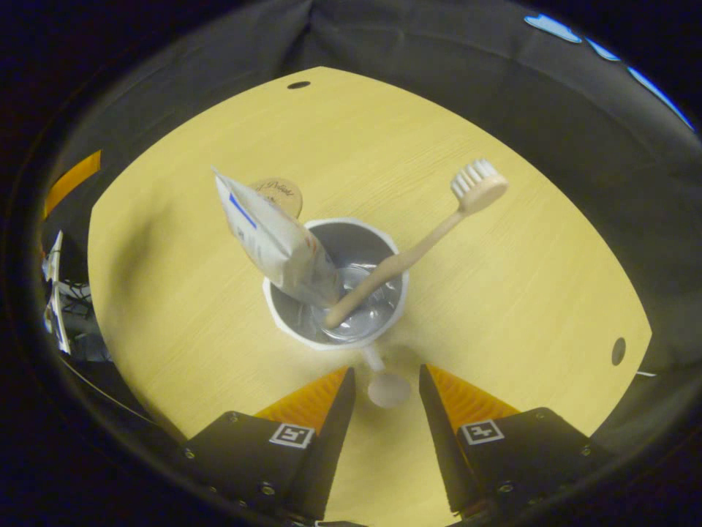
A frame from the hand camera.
**How far does the spot at (289, 118) lie from the point of view of this shot (mm)? Leave out the unit.**
331

**Which is closer to where the photo was taken from, the spot at (468, 409) or the spot at (542, 313)?**
spot at (468, 409)

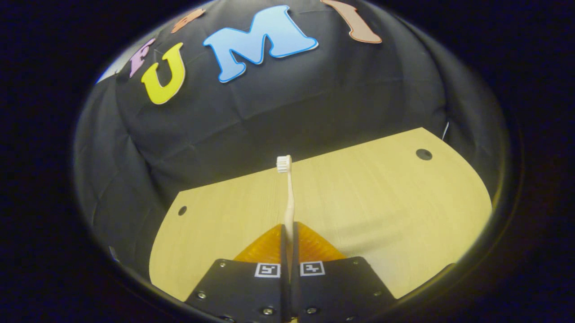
**How far does the spot at (281, 123) lie from the point of view of this shot (mm)? Leave out the unit.**
458

**Which is closer to where the photo was taken from, the spot at (280, 135) or the spot at (333, 199)?**
spot at (333, 199)

